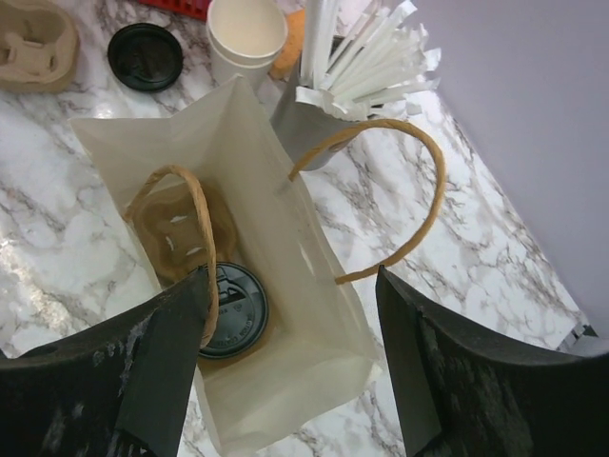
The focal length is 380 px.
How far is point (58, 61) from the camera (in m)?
0.411
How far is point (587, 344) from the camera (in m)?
0.661
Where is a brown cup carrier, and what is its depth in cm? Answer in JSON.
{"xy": [39, 35], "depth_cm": 43.6}
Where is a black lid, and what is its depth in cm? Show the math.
Pixel: (145, 52)
Edges: (108, 57), (182, 57)
Size in pixels = 182 − 108 = 74 px
Actual size ≈ 9.0 cm
Distance = focal length × actual size / size in pixels = 380 × 9.0 / 74 = 46.2 cm
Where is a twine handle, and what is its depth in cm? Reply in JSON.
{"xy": [345, 135], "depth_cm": 20.6}
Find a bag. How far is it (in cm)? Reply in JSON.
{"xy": [316, 362], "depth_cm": 28.6}
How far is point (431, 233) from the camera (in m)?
0.588
